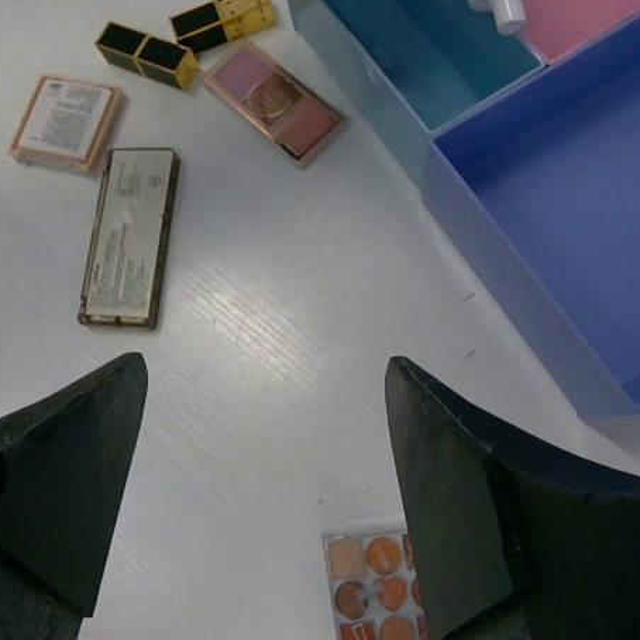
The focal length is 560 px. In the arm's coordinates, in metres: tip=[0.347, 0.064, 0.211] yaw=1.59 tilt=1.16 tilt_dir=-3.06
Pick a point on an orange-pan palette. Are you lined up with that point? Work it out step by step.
Orange-pan palette: at (378, 584)
Where the gripper would land if lowered straight down: (321, 421)
Error right in the image: about 0.031 m
Error up in the image: about -0.090 m
Image right, in the arm's axes = (cos(yaw), sin(yaw)) = (cos(1.59), sin(1.59)) = (-0.019, 1.000)
Image up, in the arm's axes = (-sin(yaw), cos(yaw)) = (-1.000, -0.019)
Move = error right * image right + error up * image up = 0.031 * (-0.019, 1.000) + (-0.090) * (-1.000, -0.019) = (0.089, 0.033) m
Goal = tip + move = (0.347, 0.064) + (0.089, 0.033) = (0.436, 0.097) m
Distance to move = sqrt(0.089^2 + 0.033^2) = 0.095 m
Lined up (within 0.02 m)? 0.095 >= 0.02, so no
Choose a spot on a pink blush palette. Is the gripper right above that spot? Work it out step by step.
Pink blush palette: at (274, 100)
Where the gripper would land if lowered straight down: (321, 421)
Error right in the image: about -0.030 m
Error up in the image: about 0.221 m
Image right, in the arm's axes = (cos(yaw), sin(yaw)) = (cos(1.59), sin(1.59)) = (-0.019, 1.000)
Image up, in the arm's axes = (-sin(yaw), cos(yaw)) = (-1.000, -0.019)
Move = error right * image right + error up * image up = -0.030 * (-0.019, 1.000) + 0.221 * (-1.000, -0.019) = (-0.220, -0.034) m
Goal = tip + move = (0.347, 0.064) + (-0.220, -0.034) = (0.127, 0.030) m
Distance to move = sqrt((-0.220)^2 + (-0.034)^2) = 0.223 m
Lined up (within 0.02 m)? 0.223 >= 0.02, so no
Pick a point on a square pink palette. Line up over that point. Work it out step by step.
Square pink palette: at (68, 121)
Where the gripper would land if lowered straight down: (321, 421)
Error right in the image: about -0.184 m
Error up in the image: about 0.217 m
Image right, in the arm's axes = (cos(yaw), sin(yaw)) = (cos(1.59), sin(1.59)) = (-0.019, 1.000)
Image up, in the arm's axes = (-sin(yaw), cos(yaw)) = (-1.000, -0.019)
Move = error right * image right + error up * image up = -0.184 * (-0.019, 1.000) + 0.217 * (-1.000, -0.019) = (-0.214, -0.188) m
Goal = tip + move = (0.347, 0.064) + (-0.214, -0.188) = (0.133, -0.124) m
Distance to move = sqrt((-0.214)^2 + (-0.188)^2) = 0.285 m
Lined up before moving (within 0.02 m)? 0.285 >= 0.02, so no
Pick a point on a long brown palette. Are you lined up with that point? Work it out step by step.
Long brown palette: at (128, 236)
Where the gripper would land if lowered straight down: (321, 421)
Error right in the image: about -0.129 m
Error up in the image: about 0.122 m
Image right, in the arm's axes = (cos(yaw), sin(yaw)) = (cos(1.59), sin(1.59)) = (-0.019, 1.000)
Image up, in the arm's axes = (-sin(yaw), cos(yaw)) = (-1.000, -0.019)
Move = error right * image right + error up * image up = -0.129 * (-0.019, 1.000) + 0.122 * (-1.000, -0.019) = (-0.120, -0.131) m
Goal = tip + move = (0.347, 0.064) + (-0.120, -0.131) = (0.227, -0.067) m
Distance to move = sqrt((-0.120)^2 + (-0.131)^2) = 0.178 m
Lined up (within 0.02 m)? 0.178 >= 0.02, so no
